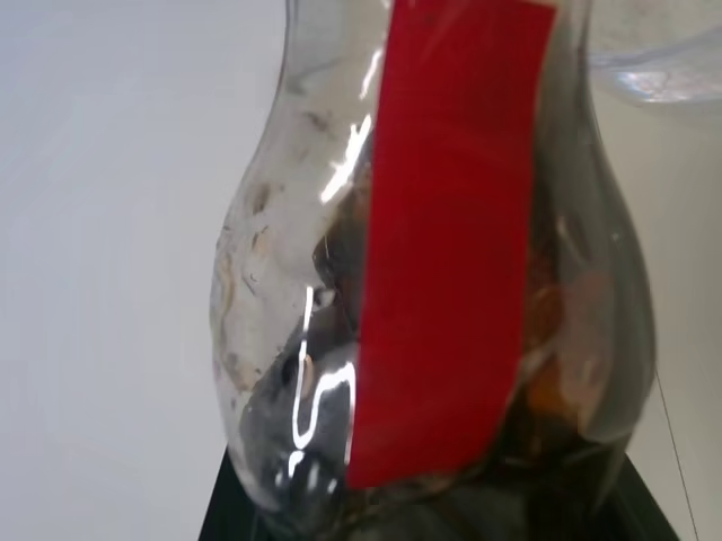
[request] Tell me the distance between the camera and the spot at 654,525. A rough figure will do.
[reply] Roughly 3 inches.
[request] Given 4 inches, is the spot at 484,424 nearer the camera than that?
[reply] Yes.
